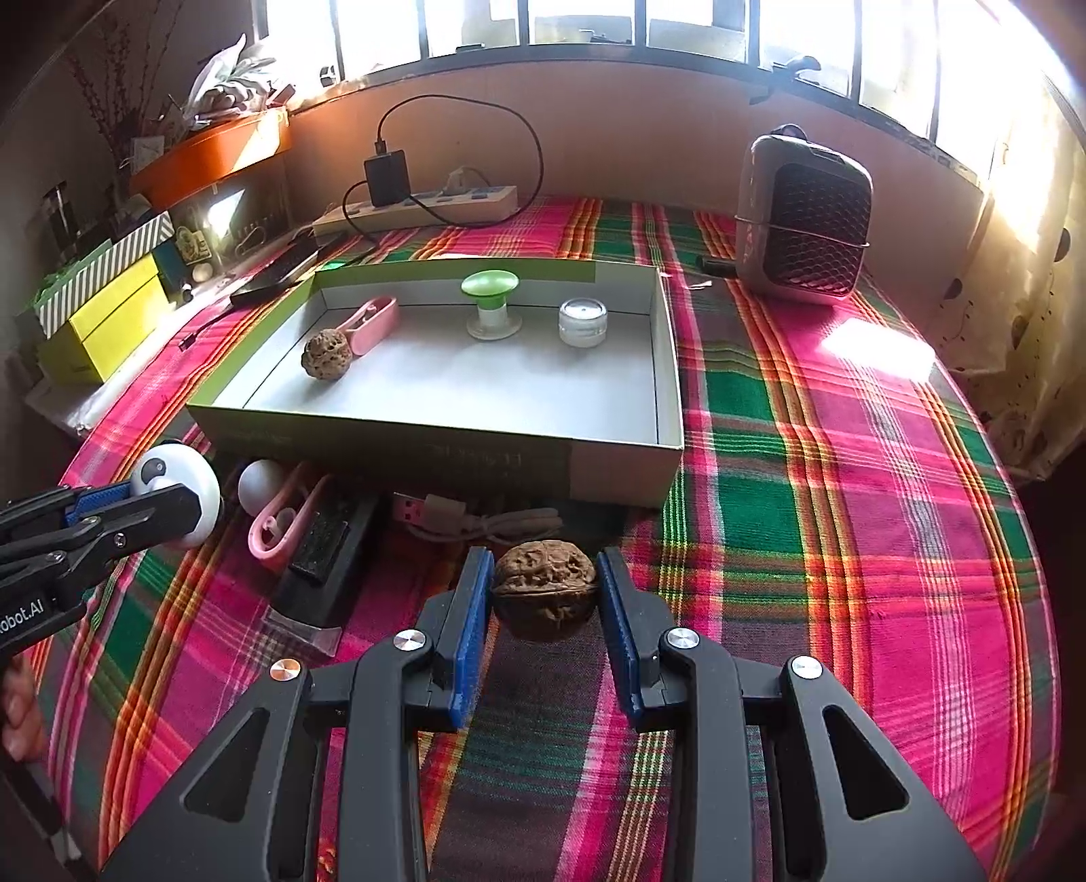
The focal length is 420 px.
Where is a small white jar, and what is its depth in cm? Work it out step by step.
Pixel: (582, 323)
Edge pixels: (558, 323), (607, 323)
Span in pixels = 607 − 558 = 49 px
Actual span ≈ 2.7 cm
Distance = focal length × actual span / span in pixels = 420 × 2.7 / 49 = 23.1 cm
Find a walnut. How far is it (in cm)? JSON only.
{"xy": [545, 596], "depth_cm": 10.2}
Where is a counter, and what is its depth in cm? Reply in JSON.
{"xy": [849, 475], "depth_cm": 16.4}
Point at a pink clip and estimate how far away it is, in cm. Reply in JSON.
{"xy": [374, 325], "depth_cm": 23.3}
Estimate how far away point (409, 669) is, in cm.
7.2
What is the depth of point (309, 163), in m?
0.46
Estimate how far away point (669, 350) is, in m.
0.18
